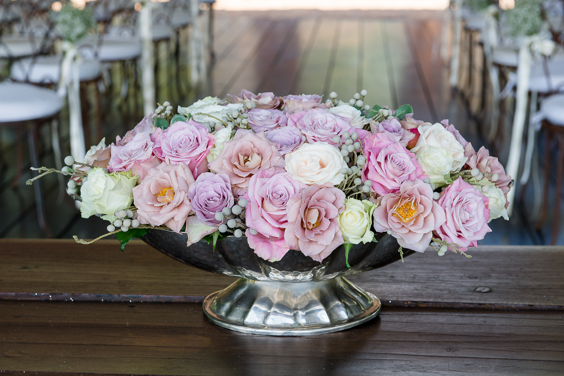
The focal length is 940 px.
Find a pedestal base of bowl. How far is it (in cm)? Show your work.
Position in the image: (290, 306)
Endpoints: (203, 306), (378, 305)
Size in the image = √((378 − 203)² + (306 − 305)²) = 175 px
Actual size ≈ 20.2 cm
Depth = focal length × actual size ÷ size in the image = 940 × 20.2 ÷ 175 = 108.5 cm
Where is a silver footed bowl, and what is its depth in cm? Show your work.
Position in the image: (282, 285)
Endpoints: (143, 239), (377, 299)
Size in the image = √((377 − 143)² + (299 − 239)²) = 242 px
Actual size ≈ 27.6 cm
Depth = focal length × actual size ÷ size in the image = 940 × 27.6 ÷ 242 = 107.2 cm
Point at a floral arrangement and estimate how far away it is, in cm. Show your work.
Position in the image: (292, 177)
Endpoints: (28, 180), (511, 184)
Size in the image = √((511 − 28)² + (184 − 180)²) = 483 px
Actual size ≈ 51.9 cm
Depth = focal length × actual size ÷ size in the image = 940 × 51.9 ÷ 483 = 101.0 cm
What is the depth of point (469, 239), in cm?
100.5
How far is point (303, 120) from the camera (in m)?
1.044
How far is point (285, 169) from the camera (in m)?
1.005
